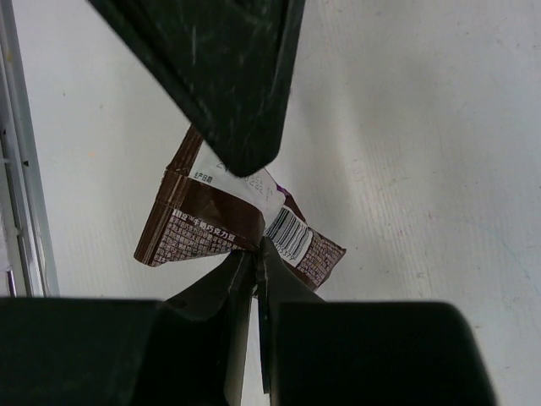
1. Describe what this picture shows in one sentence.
A dark gripper is at a crumpled brown and white wrapper with printed text and a barcode, above a plain pale surface.
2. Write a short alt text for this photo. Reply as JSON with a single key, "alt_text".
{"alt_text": "Black gripper fingers at a crumpled brown and white packet over a pale surface"}
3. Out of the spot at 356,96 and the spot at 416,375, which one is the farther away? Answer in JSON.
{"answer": "spot at 356,96"}
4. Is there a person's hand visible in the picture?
No, none is visible.
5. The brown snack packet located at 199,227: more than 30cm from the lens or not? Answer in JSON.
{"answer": false}
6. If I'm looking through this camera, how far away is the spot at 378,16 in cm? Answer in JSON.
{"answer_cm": 22.6}
